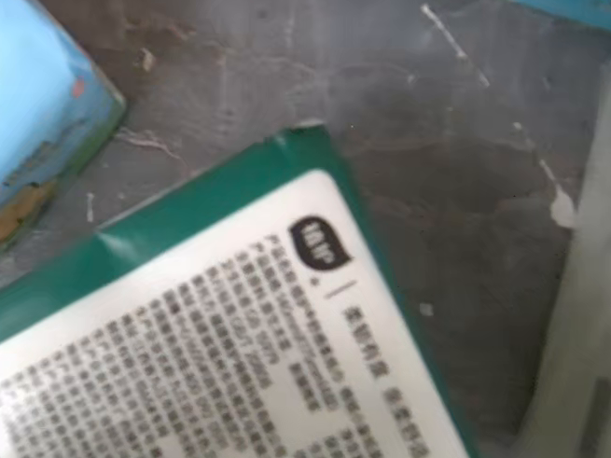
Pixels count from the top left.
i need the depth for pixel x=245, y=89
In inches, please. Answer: roughly 6.4 inches
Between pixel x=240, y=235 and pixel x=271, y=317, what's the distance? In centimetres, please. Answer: roughly 1.4 centimetres
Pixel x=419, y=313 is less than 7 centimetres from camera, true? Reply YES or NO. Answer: NO
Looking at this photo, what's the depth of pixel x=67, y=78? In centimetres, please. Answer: roughly 10.8 centimetres
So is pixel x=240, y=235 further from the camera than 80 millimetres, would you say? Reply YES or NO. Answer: YES
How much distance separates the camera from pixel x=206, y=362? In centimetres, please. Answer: roughly 10.1 centimetres
